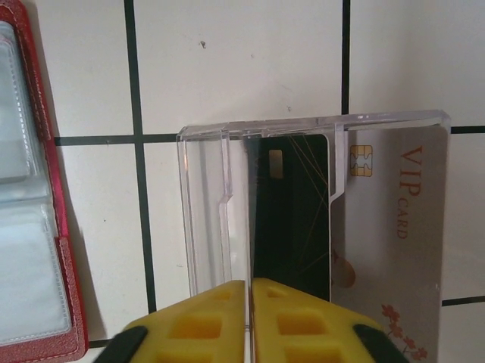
To aim the TCP right at the red card holder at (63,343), is that up or down in the image?

down

To point the jaws dead-on at the pale VIP card, how much should they move horizontally and vertically in the gripper frame?

5.1 cm right; 0.8 cm down

How much more must the gripper move forward for its fingers to be level with the red card holder?

2.3 cm

does the tool need to go right to center on the red card holder

no

